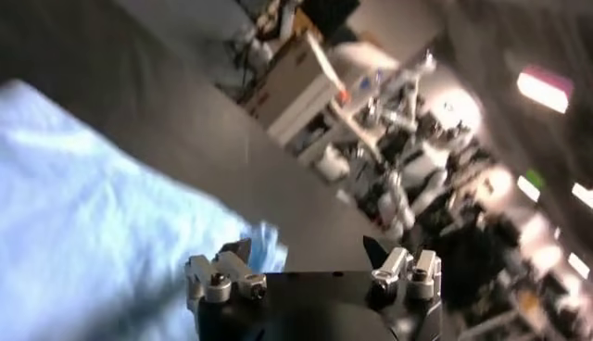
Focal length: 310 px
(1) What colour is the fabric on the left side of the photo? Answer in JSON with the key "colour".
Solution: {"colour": "light blue"}
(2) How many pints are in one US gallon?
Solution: 8 pints
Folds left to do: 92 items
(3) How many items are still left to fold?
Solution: There are 92 items left to fold.
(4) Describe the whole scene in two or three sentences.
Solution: A gripper with two fingers is at the bottom of the view, over a dark surface with a piece of light blue cloth on it. The background is a blurry, cluttered room with a lot of equipment and bright lights overhead. The room appears tilted in the picture.
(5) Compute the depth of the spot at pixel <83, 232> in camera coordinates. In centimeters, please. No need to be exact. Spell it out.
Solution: Twenty-two centimetres.
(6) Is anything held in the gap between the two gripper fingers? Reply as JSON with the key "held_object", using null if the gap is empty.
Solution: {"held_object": null}
